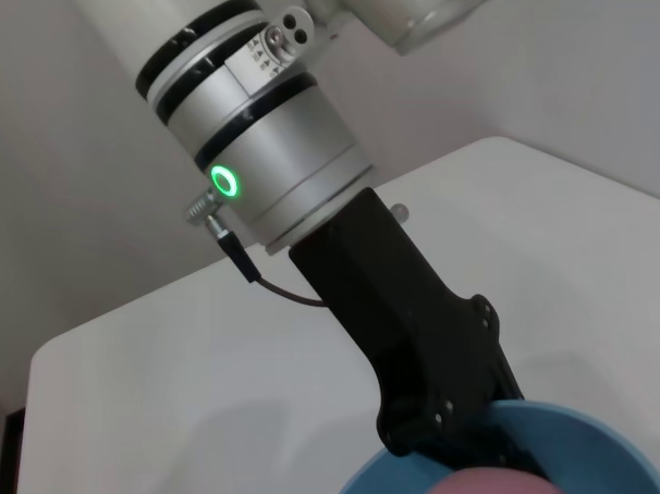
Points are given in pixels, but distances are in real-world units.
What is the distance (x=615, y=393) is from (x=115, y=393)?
42.2 centimetres

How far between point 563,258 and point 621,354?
4.86 inches

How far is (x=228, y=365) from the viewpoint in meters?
0.587

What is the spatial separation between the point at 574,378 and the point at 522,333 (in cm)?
5.9

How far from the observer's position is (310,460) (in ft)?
1.510

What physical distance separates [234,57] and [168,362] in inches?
16.19

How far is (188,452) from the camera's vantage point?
50.6cm

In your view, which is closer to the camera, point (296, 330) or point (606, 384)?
point (606, 384)

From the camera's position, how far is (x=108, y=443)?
0.550m

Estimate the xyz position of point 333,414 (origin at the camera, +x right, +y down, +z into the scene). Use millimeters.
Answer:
(3, 125, 494)

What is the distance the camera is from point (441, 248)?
0.626m

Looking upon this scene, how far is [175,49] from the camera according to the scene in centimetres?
27.0

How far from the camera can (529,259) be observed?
0.570 meters

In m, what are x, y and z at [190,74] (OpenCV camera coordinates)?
(-0.057, -0.071, 0.272)

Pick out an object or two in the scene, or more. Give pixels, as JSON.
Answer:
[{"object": "peach", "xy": [500, 493]}]

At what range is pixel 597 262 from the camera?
1.769 feet
